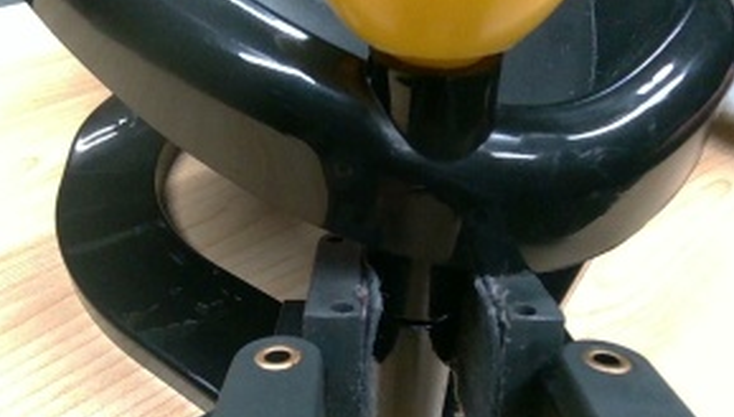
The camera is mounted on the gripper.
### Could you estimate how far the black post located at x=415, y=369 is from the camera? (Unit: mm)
91 millimeters

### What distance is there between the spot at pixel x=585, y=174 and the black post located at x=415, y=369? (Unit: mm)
41 millimeters

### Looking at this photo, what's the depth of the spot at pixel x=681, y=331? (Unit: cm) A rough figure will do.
18 centimeters

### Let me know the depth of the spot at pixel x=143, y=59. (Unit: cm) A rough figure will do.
8 centimeters

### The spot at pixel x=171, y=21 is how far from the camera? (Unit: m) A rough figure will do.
0.08 meters

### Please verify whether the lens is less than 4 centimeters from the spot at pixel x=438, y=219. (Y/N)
N

